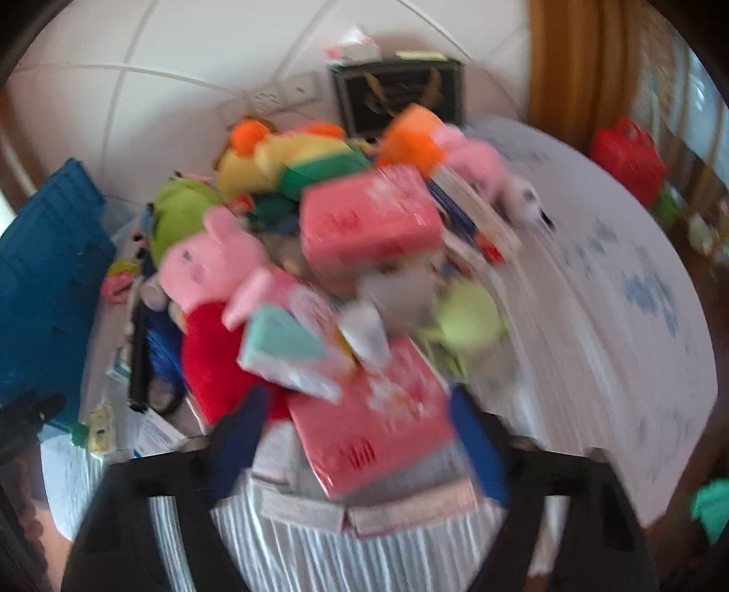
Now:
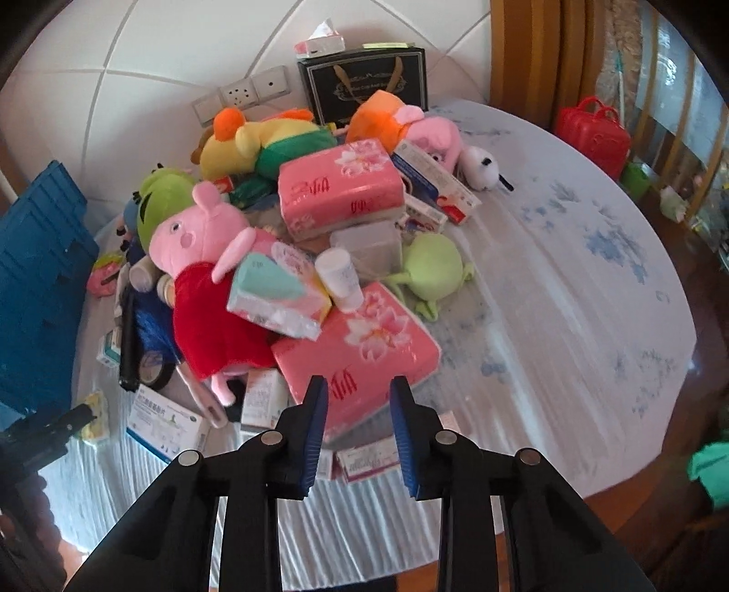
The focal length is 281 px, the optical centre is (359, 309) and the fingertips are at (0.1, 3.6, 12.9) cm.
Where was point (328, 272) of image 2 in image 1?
[352, 332]
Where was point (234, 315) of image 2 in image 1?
[246, 371]
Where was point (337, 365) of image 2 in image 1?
[356, 432]
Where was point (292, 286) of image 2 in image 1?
[311, 346]
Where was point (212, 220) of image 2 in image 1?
[226, 255]
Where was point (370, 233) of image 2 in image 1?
[401, 283]
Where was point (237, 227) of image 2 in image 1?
[254, 264]
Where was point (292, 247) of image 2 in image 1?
[314, 291]
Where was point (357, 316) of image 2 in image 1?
[381, 377]
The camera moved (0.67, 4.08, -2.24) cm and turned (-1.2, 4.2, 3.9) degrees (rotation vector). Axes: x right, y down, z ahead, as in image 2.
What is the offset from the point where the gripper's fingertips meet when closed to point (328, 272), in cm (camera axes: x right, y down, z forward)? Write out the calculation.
In image 1: (352, 332)
Lens distortion: small
Corrected for the turn = (352, 332) rotated by (1.2, -4.2, -3.9) degrees = (333, 327)
Shift in y = 327 - 272 = 55 px
Pixels from centre = 327 - 309 = 18 px
Depth = (focal length · move down - pixels from centre · move ahead) / shift = (281 · 4.08 - 18 · (-2.24)) / 55 = (1146.48 - (-40.32)) / 55 = 1186.8 / 55 = 21.6 cm
Right of the camera = (x - centre x) · depth / focal length = (328 - 359) · 21.6 / 281 = -2.4 cm
Down from the camera = (y - centre y) · depth / focal length = (272 - 309) · 21.6 / 281 = -2.8 cm
Offset = (right, down, depth) - fingertips = (-2.4, -2.8, 21.6) - (0.1, 3.6, 12.9) = (-2.5, -6.4, 8.7) cm
If I closed now, would that point be between the fingertips? no
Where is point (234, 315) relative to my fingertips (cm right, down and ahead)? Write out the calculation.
In image 1: (246, 371)
Lens distortion: small
Corrected for the turn = (246, 371) rotated by (1.2, -4.2, -3.9) degrees = (226, 375)
Shift in y = 375 - 315 = 60 px
Pixels from centre = 375 - 309 = 66 px
Depth = (focal length · move down - pixels from centre · move ahead) / shift = (281 · 4.08 - 66 · (-2.24)) / 60 = (1146.48 - (-147.84)) / 60 = 1294.32 / 60 = 21.6 cm
Right of the camera ≈ -10.4 cm
Down from the camera ≈ 0.6 cm
Offset = (right, down, depth) - fingertips = (-10.4, 0.6, 21.6) - (0.1, 3.6, 12.9) = (-10.5, -3.0, 8.7) cm
If I closed now, would that point be between the fingertips? no
